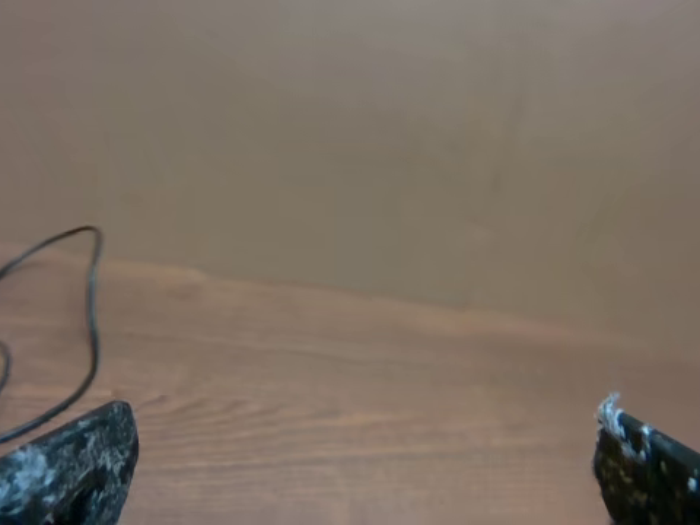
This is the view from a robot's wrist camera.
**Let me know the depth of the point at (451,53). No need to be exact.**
Roughly 57 cm.

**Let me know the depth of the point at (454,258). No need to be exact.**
Roughly 67 cm.

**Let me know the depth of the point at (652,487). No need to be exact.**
Roughly 8 cm.

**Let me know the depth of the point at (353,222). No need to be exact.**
Roughly 63 cm.

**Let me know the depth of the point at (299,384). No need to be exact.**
Roughly 45 cm.

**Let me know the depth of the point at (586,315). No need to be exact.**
Roughly 73 cm.

